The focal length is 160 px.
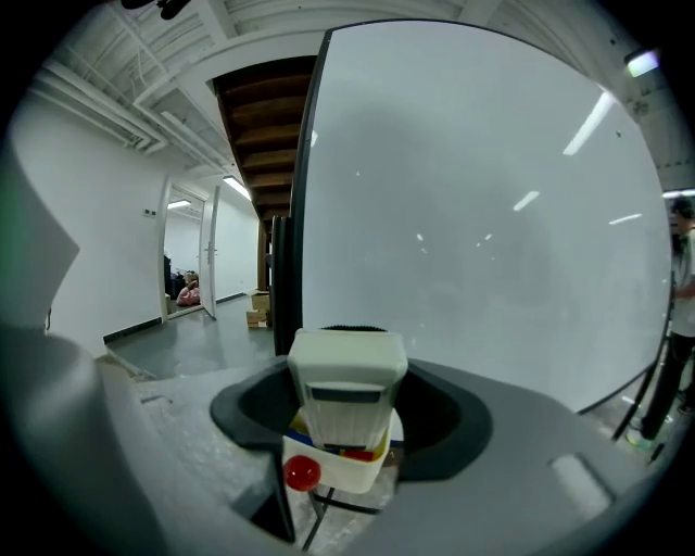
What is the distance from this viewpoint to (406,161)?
151mm

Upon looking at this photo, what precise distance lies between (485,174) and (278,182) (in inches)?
83.78

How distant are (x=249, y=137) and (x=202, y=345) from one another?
85.69 inches

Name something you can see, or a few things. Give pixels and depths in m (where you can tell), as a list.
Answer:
- eraser [348, 383]
- black frame post [290, 262]: 0.188 m
- whiteboard [489, 218]: 0.134 m
- red round magnet [302, 472]
- cream tray [339, 470]

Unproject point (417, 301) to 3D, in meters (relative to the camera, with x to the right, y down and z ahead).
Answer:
(0.069, 0.024, 0.158)

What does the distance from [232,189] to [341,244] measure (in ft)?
13.27

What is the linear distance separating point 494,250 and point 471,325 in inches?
3.19

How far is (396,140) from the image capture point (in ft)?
0.50

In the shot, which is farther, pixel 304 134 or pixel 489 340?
pixel 304 134

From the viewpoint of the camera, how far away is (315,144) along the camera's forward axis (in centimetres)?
17.5

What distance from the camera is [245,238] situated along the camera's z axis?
3.49 meters

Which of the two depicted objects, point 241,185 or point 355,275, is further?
point 241,185

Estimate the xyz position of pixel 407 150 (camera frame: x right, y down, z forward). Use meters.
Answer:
(0.064, -0.141, 0.150)

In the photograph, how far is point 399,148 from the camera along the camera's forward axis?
0.498 ft

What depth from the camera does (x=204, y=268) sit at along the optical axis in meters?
2.12

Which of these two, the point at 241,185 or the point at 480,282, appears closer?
the point at 480,282

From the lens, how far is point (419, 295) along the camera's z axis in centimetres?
15.7

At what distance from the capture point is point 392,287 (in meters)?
0.16
